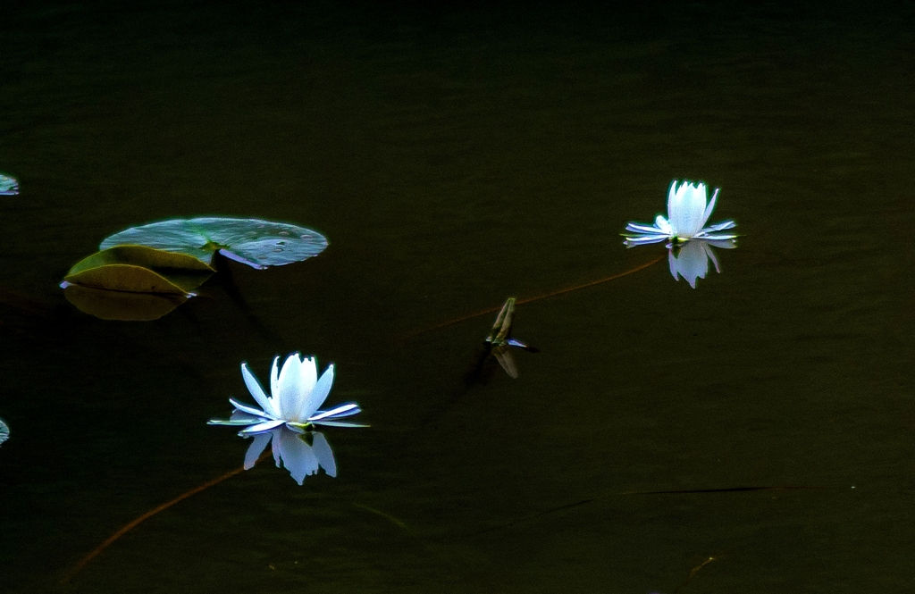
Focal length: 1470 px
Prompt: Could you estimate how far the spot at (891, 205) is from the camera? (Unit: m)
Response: Somewhere near 1.47 m.

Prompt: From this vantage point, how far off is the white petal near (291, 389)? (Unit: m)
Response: About 1.12 m from the camera.

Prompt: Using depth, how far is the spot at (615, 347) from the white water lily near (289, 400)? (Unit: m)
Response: Estimated: 0.28 m.

